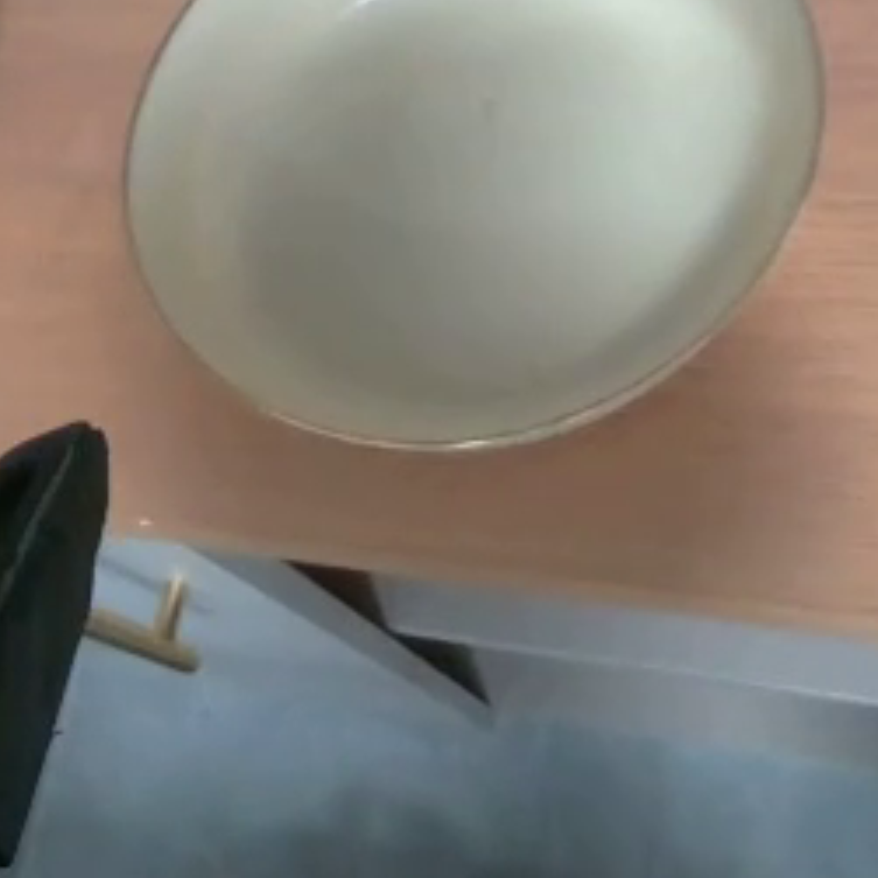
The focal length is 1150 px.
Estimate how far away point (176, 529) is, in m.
0.250
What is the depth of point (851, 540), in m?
0.211
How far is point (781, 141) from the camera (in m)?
0.229
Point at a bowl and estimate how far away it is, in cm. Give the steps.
Position in the image: (473, 145)
Endpoints: (131, 150), (816, 150)
Apparent span = 816 - 131 = 685 px
Actual span ≈ 14.6 cm
Distance = focal length · actual span / apparent span = 1150 · 14.6 / 685 = 24.5 cm
